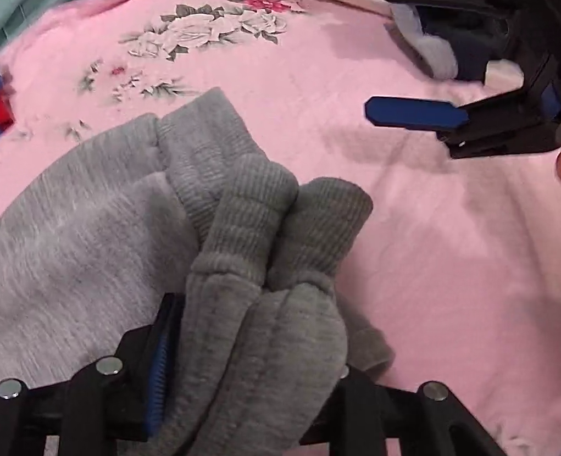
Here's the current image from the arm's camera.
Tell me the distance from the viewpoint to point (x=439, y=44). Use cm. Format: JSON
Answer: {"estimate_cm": 31.1}
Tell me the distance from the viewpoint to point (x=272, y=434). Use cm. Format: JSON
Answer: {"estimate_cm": 6.7}
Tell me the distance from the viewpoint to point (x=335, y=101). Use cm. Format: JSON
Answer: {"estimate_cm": 29.7}
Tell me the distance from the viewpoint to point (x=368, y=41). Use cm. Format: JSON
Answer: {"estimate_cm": 37.3}
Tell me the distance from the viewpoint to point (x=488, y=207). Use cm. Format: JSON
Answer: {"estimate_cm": 23.2}
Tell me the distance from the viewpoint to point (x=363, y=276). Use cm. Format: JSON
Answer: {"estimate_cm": 20.5}
